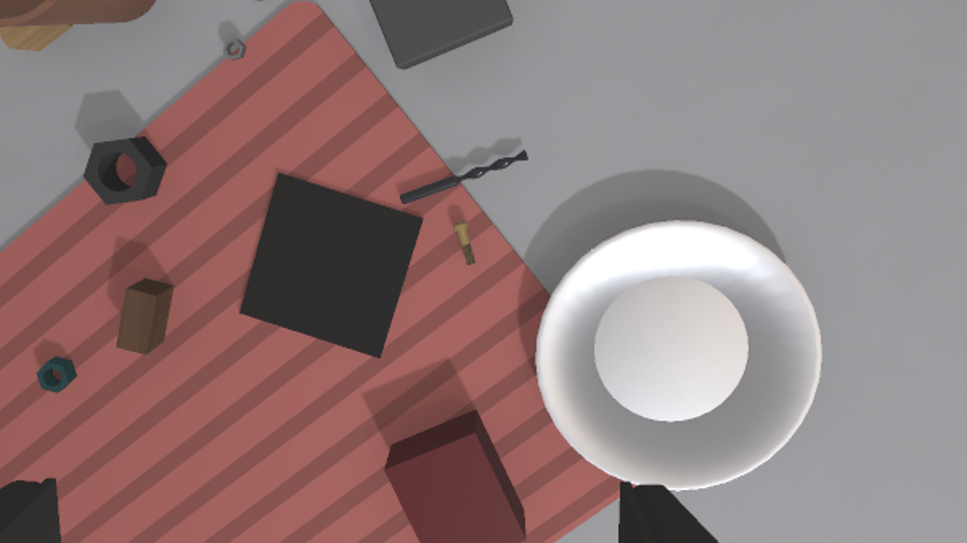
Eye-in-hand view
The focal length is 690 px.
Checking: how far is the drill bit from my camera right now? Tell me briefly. Its depth is about 352 millimeters.
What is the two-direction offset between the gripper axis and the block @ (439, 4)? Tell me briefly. Adjust 9 millimeters to the right and 100 millimeters up.
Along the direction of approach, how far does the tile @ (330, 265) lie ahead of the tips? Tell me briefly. That'd be 258 millimeters.
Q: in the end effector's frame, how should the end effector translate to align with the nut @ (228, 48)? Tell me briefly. That's 101 millimeters to the left and 81 millimeters up.
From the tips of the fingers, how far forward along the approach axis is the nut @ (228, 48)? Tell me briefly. The nut @ (228, 48) is 263 millimeters ahead.
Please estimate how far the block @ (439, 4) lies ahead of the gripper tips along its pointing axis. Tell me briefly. That'd be 230 millimeters.
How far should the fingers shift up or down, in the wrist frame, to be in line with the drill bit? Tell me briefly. Offset is 15 millimeters up.
